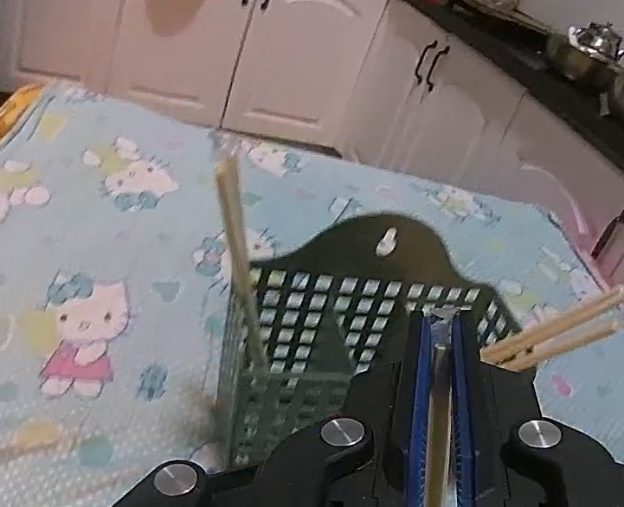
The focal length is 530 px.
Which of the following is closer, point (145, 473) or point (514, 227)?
point (145, 473)

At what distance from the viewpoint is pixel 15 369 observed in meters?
0.32

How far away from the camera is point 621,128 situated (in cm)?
67.7

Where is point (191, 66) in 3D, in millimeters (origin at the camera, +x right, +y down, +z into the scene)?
(-394, -564, 1568)

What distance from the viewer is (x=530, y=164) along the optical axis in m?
0.89

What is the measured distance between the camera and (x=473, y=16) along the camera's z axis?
1.21 meters

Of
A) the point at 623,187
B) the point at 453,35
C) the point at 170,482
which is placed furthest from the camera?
the point at 453,35

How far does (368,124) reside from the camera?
1.60 m

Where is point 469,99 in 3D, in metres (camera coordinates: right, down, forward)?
(0.336, -0.337, 1.090)

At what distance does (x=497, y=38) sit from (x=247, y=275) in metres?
0.98

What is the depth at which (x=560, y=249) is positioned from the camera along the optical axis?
682 millimetres

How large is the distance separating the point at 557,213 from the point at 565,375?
429mm

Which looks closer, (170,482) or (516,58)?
(170,482)

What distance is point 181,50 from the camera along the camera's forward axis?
1528mm

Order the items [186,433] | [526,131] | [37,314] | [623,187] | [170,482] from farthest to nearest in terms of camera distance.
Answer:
[526,131] → [623,187] → [37,314] → [186,433] → [170,482]

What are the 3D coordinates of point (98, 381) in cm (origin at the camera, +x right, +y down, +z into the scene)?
(-14.7, 8.7, 33.3)

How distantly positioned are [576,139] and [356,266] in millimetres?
642

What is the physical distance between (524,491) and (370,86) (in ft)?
5.38

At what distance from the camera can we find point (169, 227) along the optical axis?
48.6 cm

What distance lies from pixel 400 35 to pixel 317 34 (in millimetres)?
279

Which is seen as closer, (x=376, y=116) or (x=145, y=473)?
(x=145, y=473)

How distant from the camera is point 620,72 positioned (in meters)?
0.70

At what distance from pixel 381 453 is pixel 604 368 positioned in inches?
19.88
